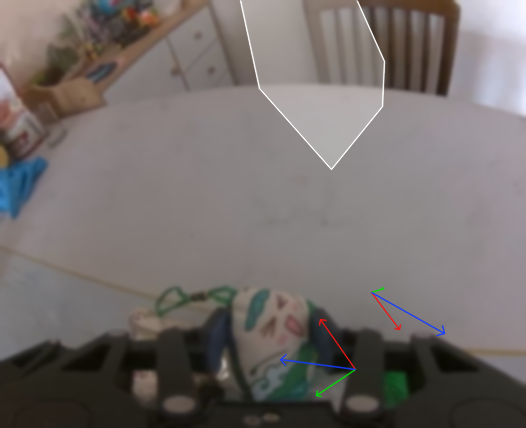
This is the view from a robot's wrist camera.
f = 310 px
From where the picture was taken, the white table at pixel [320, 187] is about 27.1 centimetres away.
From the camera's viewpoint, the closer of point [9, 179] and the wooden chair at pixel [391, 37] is point [9, 179].
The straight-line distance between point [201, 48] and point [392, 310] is 93.9 centimetres.
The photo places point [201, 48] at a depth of 86.6 centimetres.
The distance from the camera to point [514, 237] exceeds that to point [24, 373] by 7.0 centimetres.
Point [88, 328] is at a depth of 23.5 centimetres.
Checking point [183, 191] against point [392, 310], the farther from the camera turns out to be point [183, 191].
